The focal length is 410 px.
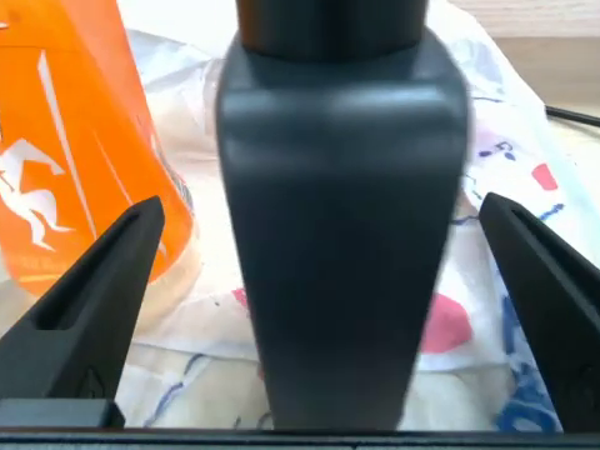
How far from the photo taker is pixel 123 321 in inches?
3.65

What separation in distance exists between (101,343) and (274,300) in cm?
3.6

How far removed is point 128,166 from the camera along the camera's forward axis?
4.84 inches

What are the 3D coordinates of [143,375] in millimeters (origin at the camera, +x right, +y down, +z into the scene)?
(-53, 51, 139)

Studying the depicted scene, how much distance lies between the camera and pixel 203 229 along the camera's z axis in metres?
0.183

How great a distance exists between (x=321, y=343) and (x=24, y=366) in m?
0.054

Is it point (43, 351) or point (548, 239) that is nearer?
point (43, 351)

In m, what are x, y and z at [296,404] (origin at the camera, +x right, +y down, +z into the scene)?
(-0.001, 0.046, 0.105)

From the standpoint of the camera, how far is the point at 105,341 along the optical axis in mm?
83

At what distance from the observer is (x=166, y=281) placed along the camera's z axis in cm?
15.4

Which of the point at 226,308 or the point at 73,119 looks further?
the point at 226,308

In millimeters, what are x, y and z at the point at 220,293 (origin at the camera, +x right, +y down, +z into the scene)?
(-31, 27, 161)

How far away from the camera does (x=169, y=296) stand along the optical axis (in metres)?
0.154

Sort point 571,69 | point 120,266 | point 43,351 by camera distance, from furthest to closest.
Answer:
point 571,69 → point 120,266 → point 43,351

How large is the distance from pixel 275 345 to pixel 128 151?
7.4 cm

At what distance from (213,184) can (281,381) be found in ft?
0.419

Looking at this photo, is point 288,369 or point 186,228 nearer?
point 288,369

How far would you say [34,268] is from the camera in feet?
0.411

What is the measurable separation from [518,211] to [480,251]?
0.039 m

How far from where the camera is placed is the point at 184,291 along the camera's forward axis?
0.158m

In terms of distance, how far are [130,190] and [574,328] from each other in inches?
4.69

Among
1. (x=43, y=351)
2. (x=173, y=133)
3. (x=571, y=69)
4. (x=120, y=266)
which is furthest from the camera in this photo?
(x=571, y=69)

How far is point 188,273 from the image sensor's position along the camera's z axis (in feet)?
0.527
